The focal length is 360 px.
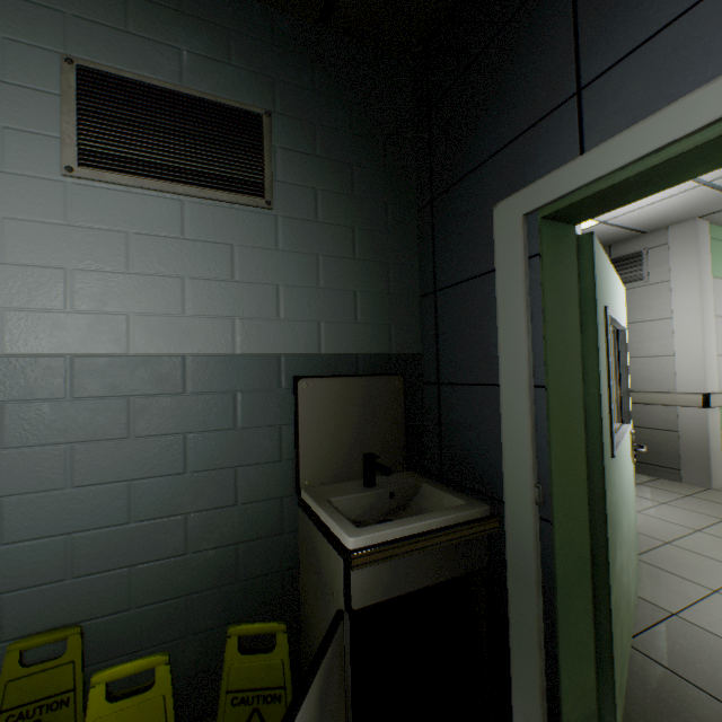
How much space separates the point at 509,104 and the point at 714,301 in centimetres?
501

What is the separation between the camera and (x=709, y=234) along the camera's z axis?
4.59 m

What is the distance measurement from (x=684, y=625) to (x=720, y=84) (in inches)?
106

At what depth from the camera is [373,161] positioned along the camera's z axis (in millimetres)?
1953

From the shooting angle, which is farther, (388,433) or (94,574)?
(388,433)

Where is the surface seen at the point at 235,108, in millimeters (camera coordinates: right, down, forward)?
(-574, -1150, 1646)

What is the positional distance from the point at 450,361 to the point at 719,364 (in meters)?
4.93

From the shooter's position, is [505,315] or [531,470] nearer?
[531,470]

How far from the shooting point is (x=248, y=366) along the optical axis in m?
1.64

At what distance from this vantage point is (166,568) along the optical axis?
1.47 meters

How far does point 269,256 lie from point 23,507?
1340 mm

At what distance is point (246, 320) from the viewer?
64.6 inches

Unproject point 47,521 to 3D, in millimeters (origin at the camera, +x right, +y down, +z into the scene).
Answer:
(-1145, 588, 1320)

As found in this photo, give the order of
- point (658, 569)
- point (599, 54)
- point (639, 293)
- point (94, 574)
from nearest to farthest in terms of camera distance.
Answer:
point (599, 54)
point (94, 574)
point (658, 569)
point (639, 293)

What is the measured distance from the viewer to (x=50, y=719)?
1.22m

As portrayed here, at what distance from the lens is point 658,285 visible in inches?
189

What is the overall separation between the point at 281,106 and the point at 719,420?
5852mm

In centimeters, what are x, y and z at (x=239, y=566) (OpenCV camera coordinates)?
(-53, 91, 159)

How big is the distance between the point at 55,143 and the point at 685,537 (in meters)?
4.96

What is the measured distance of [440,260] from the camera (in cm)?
187

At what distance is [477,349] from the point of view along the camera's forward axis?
1632 mm

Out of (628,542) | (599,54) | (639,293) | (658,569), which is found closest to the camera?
(599,54)
